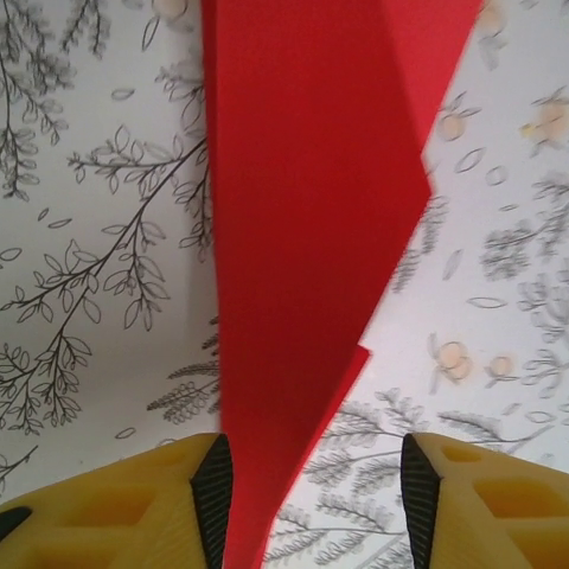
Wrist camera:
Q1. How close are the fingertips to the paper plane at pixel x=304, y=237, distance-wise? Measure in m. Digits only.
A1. 0.060

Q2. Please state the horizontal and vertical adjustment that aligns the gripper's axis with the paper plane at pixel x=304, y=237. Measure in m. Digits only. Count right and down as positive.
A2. -0.003, -0.027

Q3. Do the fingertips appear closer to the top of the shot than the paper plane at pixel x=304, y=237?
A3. no

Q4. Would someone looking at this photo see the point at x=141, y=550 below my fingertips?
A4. yes

